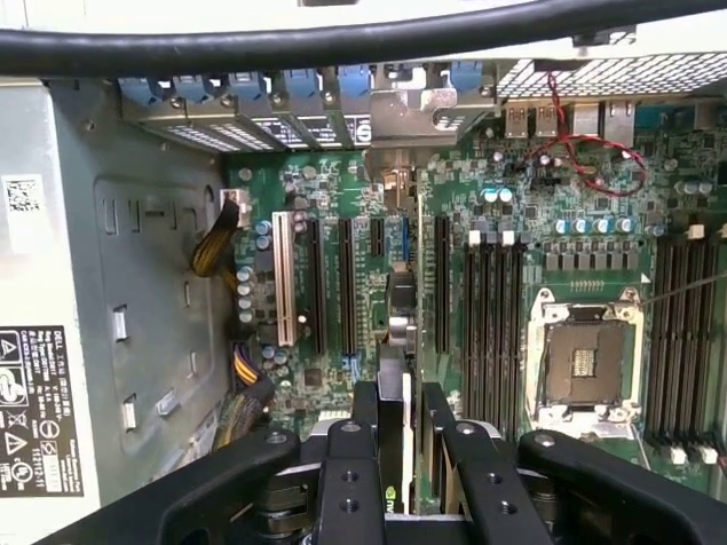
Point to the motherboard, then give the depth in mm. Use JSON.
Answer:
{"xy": [457, 190], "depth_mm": 288}

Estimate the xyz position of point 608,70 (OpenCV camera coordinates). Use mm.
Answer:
(93, -77, 171)

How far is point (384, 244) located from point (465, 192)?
0.061 meters

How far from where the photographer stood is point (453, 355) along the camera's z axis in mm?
301

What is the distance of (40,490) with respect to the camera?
0.528 feet

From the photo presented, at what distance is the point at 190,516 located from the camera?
80 millimetres

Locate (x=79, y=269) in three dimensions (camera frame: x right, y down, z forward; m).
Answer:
(-0.099, -0.001, 0.155)

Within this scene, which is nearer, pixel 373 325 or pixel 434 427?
pixel 434 427

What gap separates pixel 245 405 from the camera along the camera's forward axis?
0.232m

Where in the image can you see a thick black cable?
(340,41)

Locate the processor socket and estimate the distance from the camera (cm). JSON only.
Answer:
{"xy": [585, 363], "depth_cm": 29.8}

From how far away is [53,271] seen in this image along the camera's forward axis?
0.494 ft

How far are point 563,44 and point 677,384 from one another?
26.6cm

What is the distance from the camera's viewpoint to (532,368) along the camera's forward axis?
0.299 meters

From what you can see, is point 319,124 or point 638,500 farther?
point 319,124

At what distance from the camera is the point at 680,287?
285 mm

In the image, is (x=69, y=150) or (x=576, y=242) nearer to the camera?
(x=69, y=150)

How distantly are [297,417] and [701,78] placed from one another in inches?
11.75

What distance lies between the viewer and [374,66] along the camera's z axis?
0.169 m

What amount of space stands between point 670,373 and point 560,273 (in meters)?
0.100

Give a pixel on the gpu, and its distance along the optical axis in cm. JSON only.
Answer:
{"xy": [394, 442], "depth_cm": 13.5}
